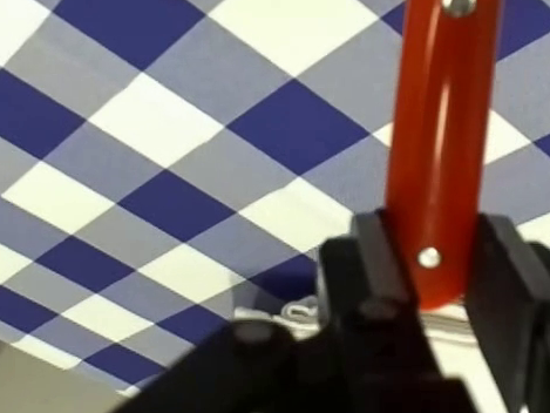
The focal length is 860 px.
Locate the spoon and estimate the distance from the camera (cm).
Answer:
(454, 72), 14.9 cm

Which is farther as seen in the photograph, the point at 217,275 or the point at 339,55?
the point at 217,275

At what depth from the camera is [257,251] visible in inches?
16.03

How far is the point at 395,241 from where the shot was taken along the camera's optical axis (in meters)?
0.160

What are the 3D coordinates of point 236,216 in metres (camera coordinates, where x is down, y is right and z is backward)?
(0.004, -0.018, -0.387)

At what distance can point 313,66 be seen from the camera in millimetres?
303

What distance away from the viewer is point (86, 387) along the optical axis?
4.368ft

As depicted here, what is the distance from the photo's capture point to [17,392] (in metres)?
1.327

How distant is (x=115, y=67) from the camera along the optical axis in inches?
12.72

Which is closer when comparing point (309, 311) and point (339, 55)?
point (339, 55)

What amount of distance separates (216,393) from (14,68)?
257 millimetres

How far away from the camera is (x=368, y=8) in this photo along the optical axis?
0.910ft

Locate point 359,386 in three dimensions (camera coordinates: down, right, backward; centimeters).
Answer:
(2.3, 1.1, -10.9)

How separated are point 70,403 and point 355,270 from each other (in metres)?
1.253

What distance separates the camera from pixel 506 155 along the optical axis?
322 millimetres

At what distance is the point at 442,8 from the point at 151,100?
20.4 cm

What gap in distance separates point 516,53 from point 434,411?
0.676 feet
